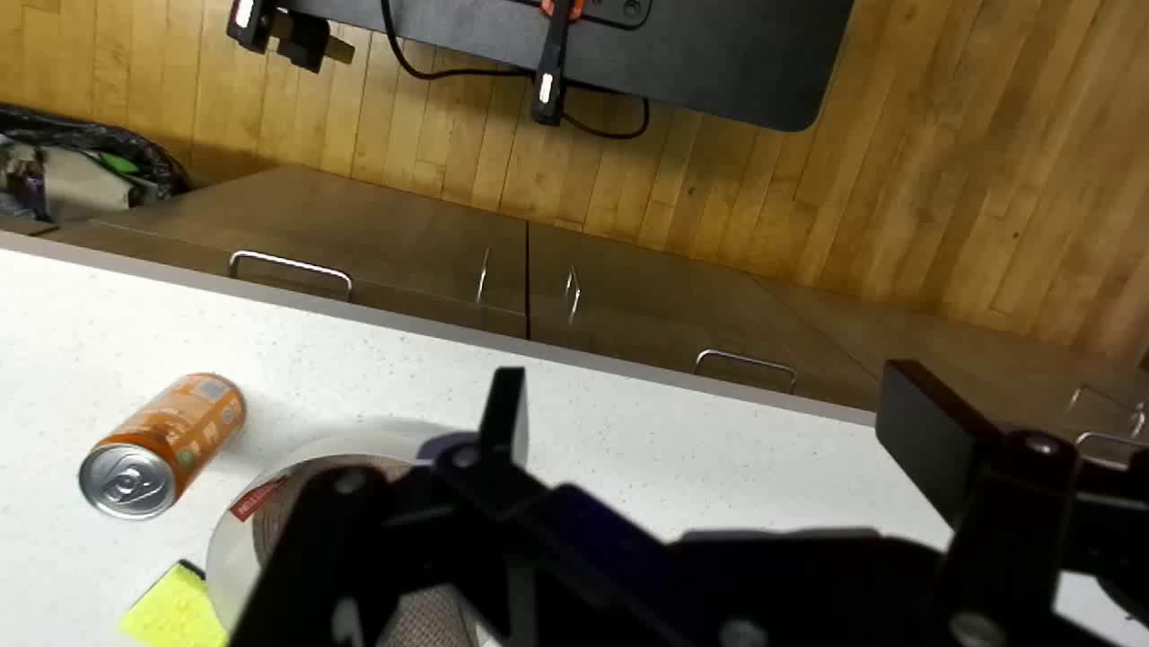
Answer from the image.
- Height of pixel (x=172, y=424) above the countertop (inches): 3.0
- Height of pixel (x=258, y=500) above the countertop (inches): 3.3
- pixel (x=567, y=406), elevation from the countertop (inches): 0.0
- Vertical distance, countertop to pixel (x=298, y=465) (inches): 2.2
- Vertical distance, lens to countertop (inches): 18.5
